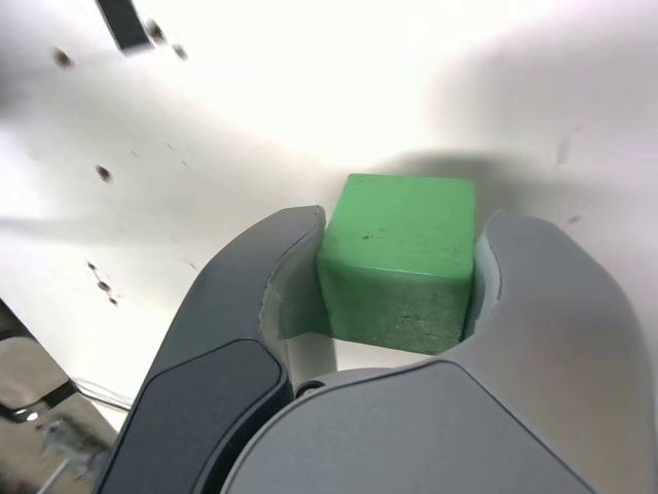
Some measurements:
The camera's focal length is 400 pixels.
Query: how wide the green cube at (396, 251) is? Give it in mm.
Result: About 38 millimetres across.
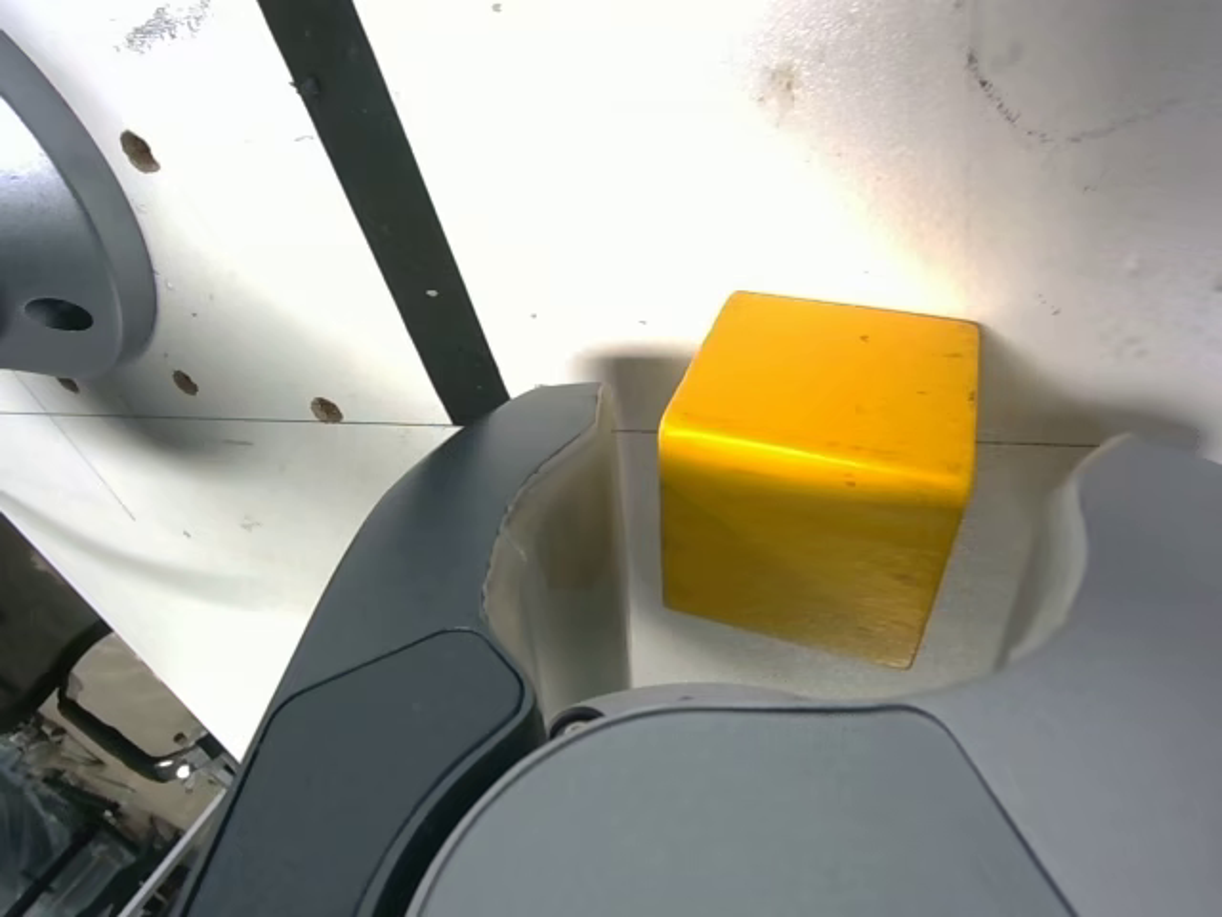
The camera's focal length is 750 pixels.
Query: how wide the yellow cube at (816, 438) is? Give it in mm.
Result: About 39 millimetres across.
